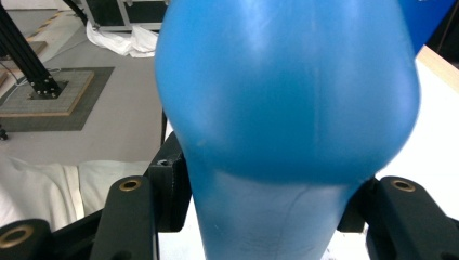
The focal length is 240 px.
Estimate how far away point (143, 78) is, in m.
1.57
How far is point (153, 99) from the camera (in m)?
1.43
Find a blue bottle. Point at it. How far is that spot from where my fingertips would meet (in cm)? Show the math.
Where the fingertips would meet: at (247, 143), depth ≈ 11.2 cm
Blue bottle: at (287, 78), depth ≈ 4.0 cm
Forward = object depth − fingertip depth = 4.0 − 11.2 = -7.2 cm
Right of the fingertips ≈ 0.1 cm
Down from the fingertips ≈ -1.5 cm
Straight-line distance = √(forward² + right² + down²) = √((-7.2)² + 0.1² + (-1.5)²) = 7.4 cm
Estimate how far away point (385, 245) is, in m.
0.06
